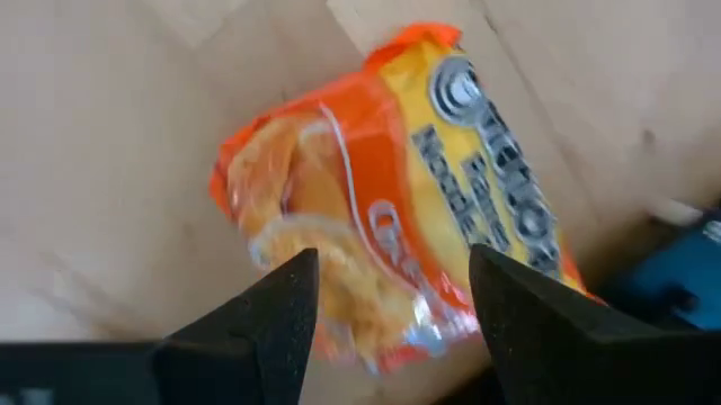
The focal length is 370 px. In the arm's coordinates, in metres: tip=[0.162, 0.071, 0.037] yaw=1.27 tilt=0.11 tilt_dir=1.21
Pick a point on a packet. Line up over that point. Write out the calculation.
Packet: pixel (376, 173)
Spot straight below the gripper: (395, 264)
Gap right in the picture ≈ -0.008 m
Gap up in the picture ≈ 0.031 m
Picture right, in the arm's axes = (cos(yaw), sin(yaw)) = (cos(1.27), sin(1.27)) = (0.296, 0.955)
Picture up, in the arm's axes = (-sin(yaw), cos(yaw)) = (-0.955, 0.296)
Move = gap right * picture right + gap up * picture up = -0.008 * (0.296, 0.955) + 0.031 * (-0.955, 0.296) = (-0.032, 0.002) m
New position = tip + move = (0.162, 0.071) + (-0.032, 0.002) = (0.130, 0.073) m
Distance to move = sqrt((-0.032)^2 + 0.002^2) = 0.032 m
Lined up before the move (within 0.02 m)? 0.032 >= 0.02, so no
